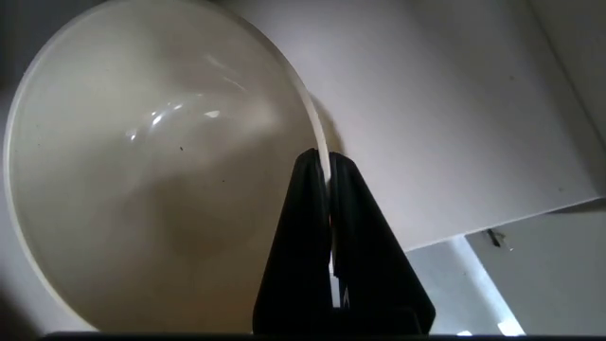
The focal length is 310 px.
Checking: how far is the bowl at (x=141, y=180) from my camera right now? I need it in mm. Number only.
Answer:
173
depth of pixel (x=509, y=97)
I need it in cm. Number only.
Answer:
18.0
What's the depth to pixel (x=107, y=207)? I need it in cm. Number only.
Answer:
16.4
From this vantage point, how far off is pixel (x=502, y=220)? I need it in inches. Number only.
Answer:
6.6
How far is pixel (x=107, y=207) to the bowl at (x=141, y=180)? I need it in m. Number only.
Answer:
0.022
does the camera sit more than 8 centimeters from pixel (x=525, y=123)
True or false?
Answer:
true
